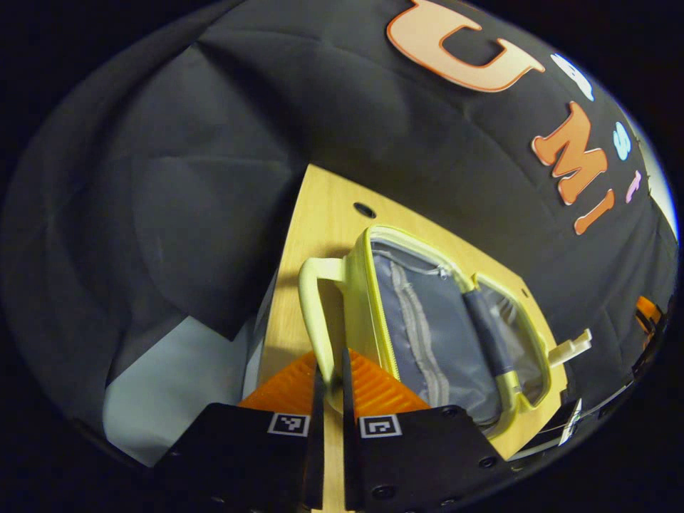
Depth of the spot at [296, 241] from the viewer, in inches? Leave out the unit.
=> 12.7
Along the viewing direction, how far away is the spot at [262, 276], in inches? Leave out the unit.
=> 25.0
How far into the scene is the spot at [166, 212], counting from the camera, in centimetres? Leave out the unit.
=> 36.7
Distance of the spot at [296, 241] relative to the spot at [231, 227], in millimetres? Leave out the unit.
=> 258
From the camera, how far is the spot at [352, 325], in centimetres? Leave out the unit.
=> 19.3
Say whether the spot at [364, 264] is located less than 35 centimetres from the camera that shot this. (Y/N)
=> Y
